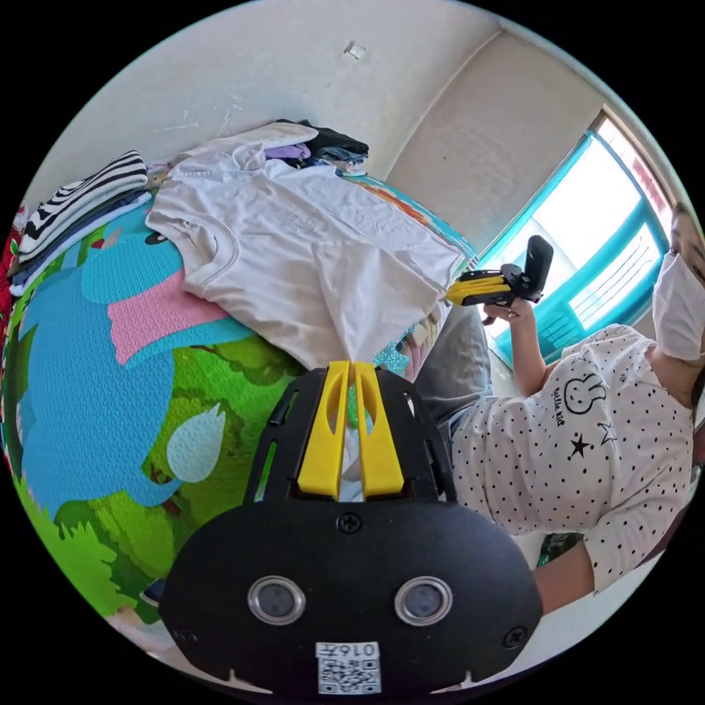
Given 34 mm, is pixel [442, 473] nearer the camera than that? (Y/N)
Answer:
N.
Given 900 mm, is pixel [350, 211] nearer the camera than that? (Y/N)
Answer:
Y.
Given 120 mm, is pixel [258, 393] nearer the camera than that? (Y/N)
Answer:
N.
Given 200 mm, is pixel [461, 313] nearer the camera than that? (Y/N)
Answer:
N.
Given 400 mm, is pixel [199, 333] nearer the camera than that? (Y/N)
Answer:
Y.
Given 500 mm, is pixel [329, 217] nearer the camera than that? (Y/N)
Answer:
Y.
